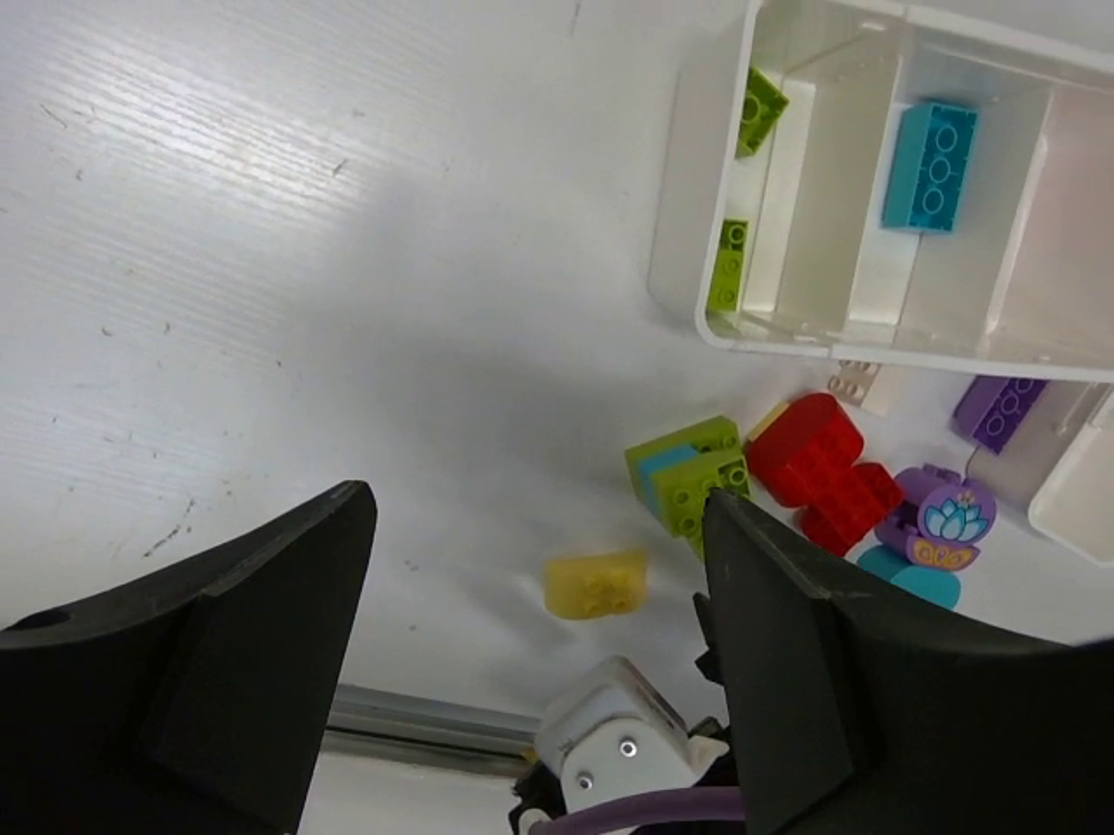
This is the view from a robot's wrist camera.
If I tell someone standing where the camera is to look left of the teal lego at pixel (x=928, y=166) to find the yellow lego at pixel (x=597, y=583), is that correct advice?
yes
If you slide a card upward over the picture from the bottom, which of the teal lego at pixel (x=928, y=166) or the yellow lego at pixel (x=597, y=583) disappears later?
the teal lego
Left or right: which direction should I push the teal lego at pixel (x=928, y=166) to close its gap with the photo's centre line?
left
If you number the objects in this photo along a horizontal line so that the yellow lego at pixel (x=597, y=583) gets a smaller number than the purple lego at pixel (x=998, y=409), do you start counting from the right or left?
left
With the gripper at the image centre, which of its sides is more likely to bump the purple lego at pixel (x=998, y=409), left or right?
right
